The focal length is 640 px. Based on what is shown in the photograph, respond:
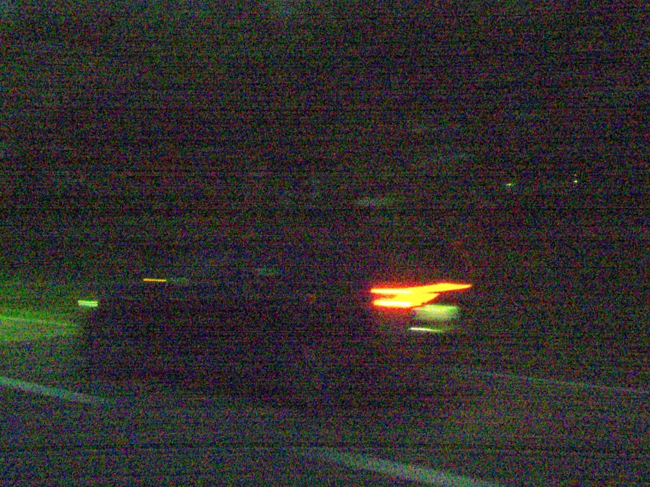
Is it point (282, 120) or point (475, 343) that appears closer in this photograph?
point (475, 343)

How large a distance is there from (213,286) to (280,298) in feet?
3.33

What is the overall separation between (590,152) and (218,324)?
868 cm

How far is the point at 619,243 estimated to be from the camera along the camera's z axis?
1219cm

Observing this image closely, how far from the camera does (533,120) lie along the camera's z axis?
14.4 metres

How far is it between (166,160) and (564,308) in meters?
11.4

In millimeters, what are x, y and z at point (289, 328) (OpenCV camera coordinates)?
(-344, 761, 5963)

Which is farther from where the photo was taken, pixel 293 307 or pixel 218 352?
pixel 218 352

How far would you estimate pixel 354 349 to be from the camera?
5629 millimetres

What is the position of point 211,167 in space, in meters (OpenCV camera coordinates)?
(-3.23, -2.07, 17.87)

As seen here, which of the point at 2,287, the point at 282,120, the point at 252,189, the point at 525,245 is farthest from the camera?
the point at 2,287

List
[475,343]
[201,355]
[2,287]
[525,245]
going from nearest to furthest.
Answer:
[475,343]
[201,355]
[525,245]
[2,287]

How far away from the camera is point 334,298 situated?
5790 mm

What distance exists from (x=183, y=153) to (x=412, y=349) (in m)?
13.3

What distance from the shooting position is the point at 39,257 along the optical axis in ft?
65.7

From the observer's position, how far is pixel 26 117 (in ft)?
68.4

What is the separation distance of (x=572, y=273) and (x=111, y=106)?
40.6 ft

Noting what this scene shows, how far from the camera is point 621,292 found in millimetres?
10991

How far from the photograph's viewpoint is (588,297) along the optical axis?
10768 mm

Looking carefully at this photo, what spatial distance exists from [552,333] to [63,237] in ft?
48.6

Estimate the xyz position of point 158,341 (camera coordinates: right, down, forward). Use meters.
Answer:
(-1.83, 1.03, 6.89)

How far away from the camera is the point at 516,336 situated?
10.4 metres

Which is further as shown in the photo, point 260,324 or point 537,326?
point 537,326
